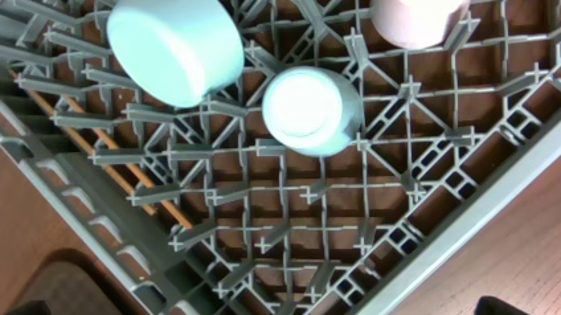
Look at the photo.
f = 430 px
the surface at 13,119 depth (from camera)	41.8 cm.
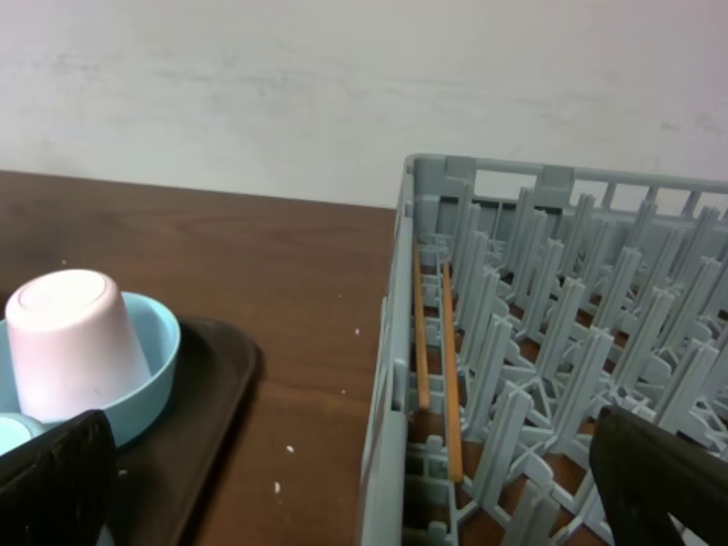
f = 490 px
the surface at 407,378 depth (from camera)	21.3 cm.
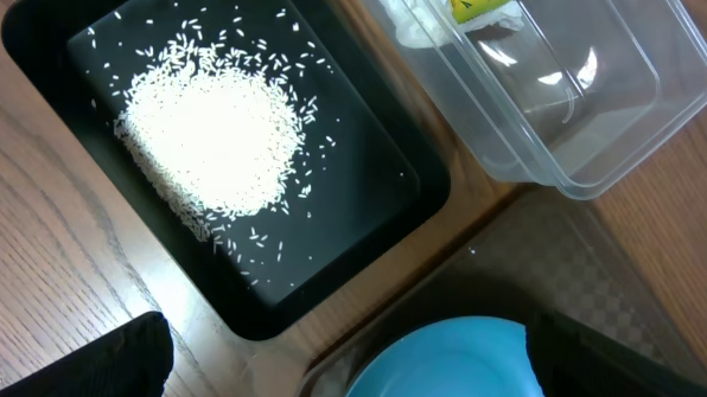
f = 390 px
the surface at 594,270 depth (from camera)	33.8 cm.
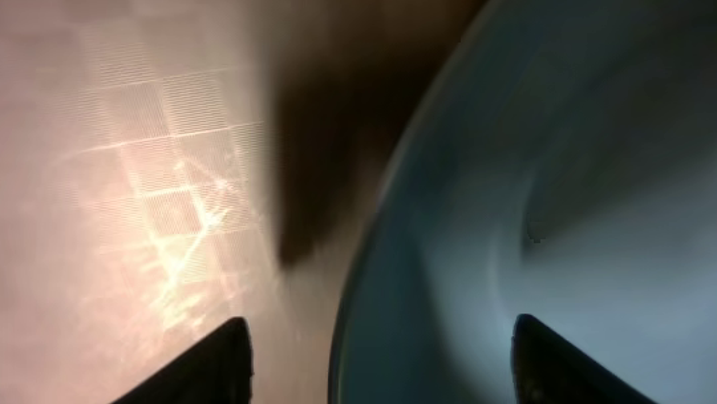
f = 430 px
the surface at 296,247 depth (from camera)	11.3 cm.
